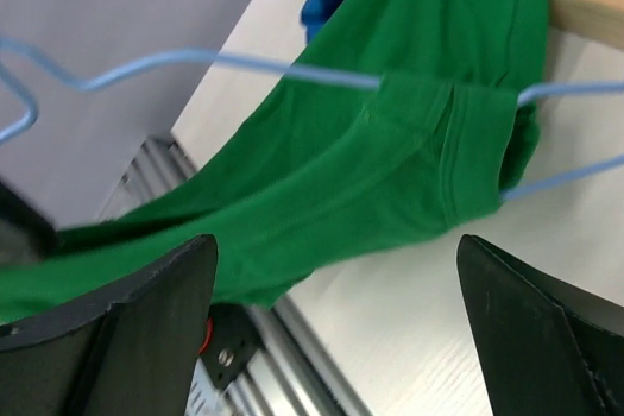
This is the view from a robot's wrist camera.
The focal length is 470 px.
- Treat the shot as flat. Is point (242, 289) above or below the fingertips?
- below
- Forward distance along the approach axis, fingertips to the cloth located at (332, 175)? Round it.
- ~6 centimetres
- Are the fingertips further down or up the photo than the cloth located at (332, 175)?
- down
